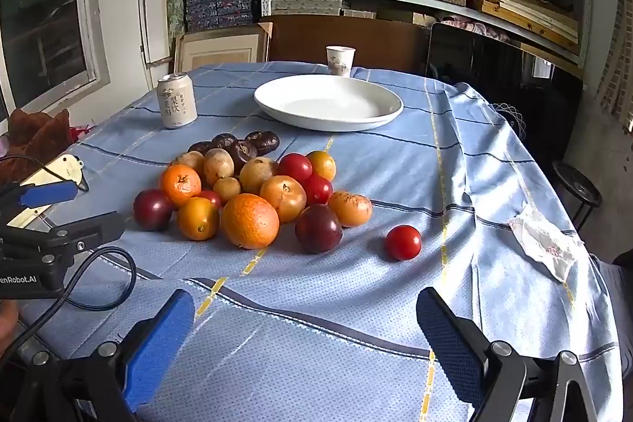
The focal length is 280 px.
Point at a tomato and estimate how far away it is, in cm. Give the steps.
Pixel: (296, 167)
Endpoints: (280, 160), (312, 173)
Apparent span = sqrt((312 - 280)^2 + (173 - 160)^2) = 35 px
Real span ≈ 3.4 cm
Depth = focal length * real span / apparent span = 280 * 3.4 / 35 = 27.2 cm
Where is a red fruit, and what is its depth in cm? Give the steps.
Pixel: (403, 244)
Endpoints: (403, 225), (403, 260)
Apparent span = 260 - 225 = 35 px
Real span ≈ 2.9 cm
Depth = focal length * real span / apparent span = 280 * 2.9 / 35 = 23.2 cm
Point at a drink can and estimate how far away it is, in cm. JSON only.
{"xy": [176, 96], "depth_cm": 39.0}
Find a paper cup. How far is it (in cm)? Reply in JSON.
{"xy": [341, 57], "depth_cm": 59.7}
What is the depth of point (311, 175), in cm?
27.4
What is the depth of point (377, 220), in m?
0.266
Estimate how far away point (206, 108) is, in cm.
49.6
